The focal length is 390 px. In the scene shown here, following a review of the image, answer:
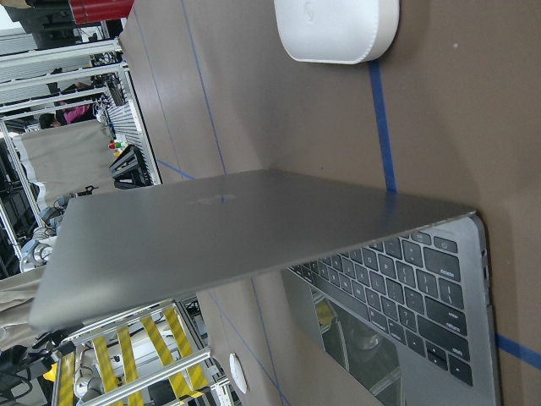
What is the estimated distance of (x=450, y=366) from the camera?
0.26 metres

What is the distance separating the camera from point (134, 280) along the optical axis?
0.16 m

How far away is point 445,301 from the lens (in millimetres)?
248

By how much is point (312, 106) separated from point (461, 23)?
151 mm

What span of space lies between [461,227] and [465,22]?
4.15 inches

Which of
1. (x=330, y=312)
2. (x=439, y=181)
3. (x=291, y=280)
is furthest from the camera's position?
(x=291, y=280)

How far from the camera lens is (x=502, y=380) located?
230 millimetres

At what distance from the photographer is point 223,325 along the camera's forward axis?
1069 mm

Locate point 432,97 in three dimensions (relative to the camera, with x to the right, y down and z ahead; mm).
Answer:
(88, -57, 212)

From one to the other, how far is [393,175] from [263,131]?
0.656 feet

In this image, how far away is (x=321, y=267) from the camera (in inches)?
15.72

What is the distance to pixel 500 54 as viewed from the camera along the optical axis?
172mm

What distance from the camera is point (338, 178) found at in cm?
32.3

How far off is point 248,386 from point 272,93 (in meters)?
0.89

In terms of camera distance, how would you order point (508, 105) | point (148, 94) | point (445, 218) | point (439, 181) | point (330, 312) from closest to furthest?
point (508, 105), point (445, 218), point (439, 181), point (330, 312), point (148, 94)

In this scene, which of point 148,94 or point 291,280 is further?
point 148,94

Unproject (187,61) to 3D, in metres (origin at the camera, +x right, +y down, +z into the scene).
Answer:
(-0.131, -0.221, 0.614)

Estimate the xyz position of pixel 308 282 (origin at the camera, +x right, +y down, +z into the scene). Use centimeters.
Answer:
(4.3, 9.2, 44.1)

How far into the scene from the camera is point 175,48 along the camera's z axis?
25.62 inches

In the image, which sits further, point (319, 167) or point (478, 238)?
point (319, 167)

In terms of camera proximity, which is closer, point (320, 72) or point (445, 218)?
point (445, 218)

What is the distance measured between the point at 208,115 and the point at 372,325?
0.40m

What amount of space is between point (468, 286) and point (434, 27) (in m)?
0.14
